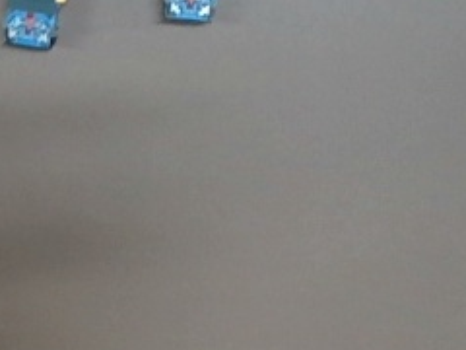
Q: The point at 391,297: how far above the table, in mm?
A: 0
